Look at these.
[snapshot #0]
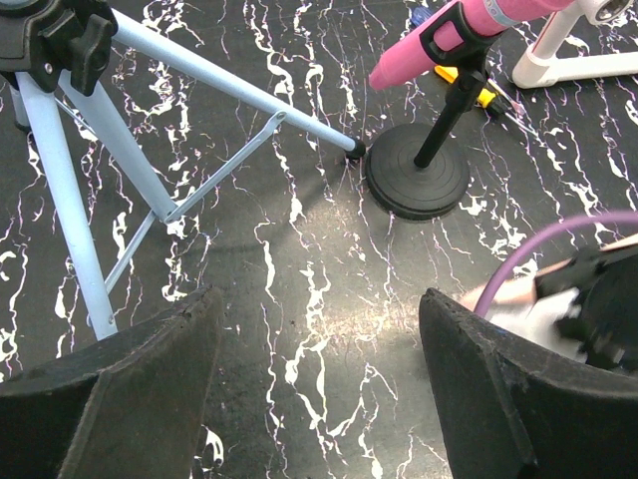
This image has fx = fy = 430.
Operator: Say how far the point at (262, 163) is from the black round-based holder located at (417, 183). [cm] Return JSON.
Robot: {"result_cm": 16.6}
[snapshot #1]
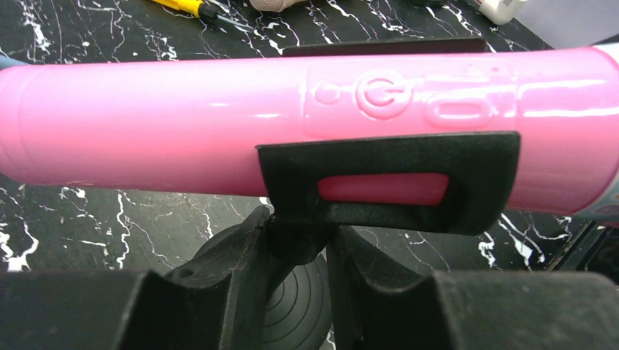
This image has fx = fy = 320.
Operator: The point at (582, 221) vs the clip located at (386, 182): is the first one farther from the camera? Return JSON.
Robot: {"result": true}
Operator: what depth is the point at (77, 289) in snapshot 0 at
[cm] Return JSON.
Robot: {"result_cm": 41.1}
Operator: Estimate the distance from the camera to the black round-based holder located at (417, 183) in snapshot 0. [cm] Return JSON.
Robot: {"result_cm": 44.4}
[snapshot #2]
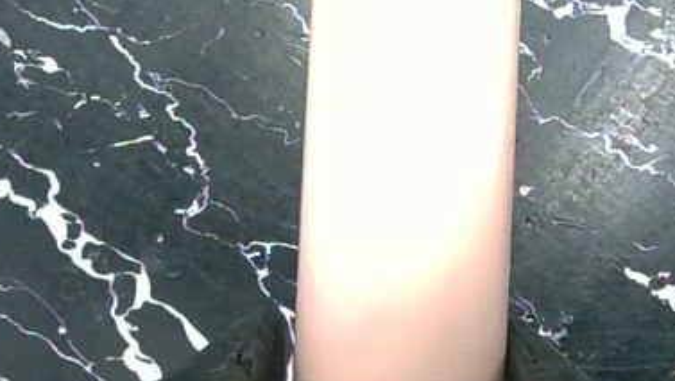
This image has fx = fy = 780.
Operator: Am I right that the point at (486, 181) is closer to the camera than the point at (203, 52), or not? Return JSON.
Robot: {"result": true}
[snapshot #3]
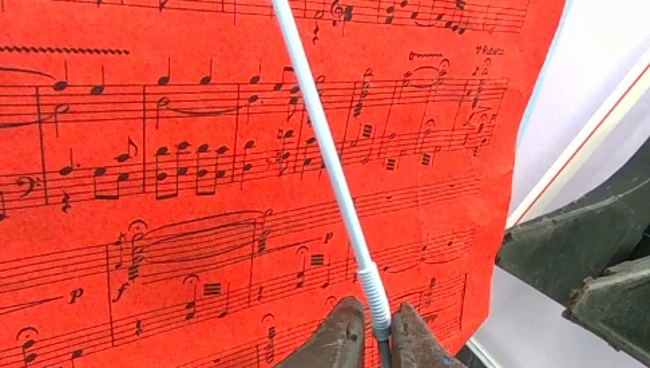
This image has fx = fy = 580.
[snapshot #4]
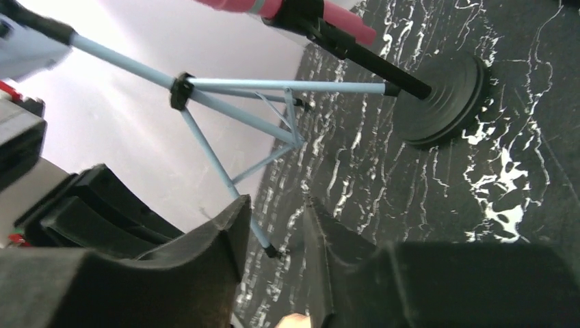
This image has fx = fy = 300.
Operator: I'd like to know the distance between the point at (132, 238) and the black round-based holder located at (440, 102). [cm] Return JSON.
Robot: {"result_cm": 30.1}
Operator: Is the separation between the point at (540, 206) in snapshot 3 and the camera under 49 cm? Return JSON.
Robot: {"result": false}
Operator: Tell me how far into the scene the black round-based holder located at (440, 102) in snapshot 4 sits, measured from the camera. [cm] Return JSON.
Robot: {"result_cm": 30.2}
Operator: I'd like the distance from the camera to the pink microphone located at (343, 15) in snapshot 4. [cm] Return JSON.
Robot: {"result_cm": 30.1}
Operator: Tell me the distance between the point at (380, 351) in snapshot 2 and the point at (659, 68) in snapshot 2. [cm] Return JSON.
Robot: {"result_cm": 23.0}
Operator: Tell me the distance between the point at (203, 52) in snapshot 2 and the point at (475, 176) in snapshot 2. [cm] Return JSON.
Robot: {"result_cm": 22.2}
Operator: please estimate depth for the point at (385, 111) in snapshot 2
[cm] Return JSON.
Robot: {"result_cm": 10.9}
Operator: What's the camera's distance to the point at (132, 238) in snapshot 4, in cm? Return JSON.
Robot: {"result_cm": 19.1}
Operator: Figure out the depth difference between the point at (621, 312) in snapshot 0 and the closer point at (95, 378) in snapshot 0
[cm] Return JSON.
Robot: {"result_cm": 14.4}
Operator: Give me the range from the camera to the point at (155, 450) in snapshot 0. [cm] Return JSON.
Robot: {"result_cm": 9.3}
